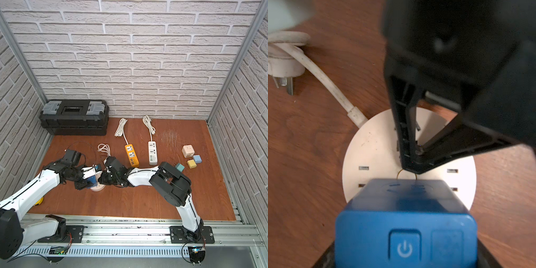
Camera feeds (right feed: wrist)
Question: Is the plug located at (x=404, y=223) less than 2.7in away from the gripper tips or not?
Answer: yes

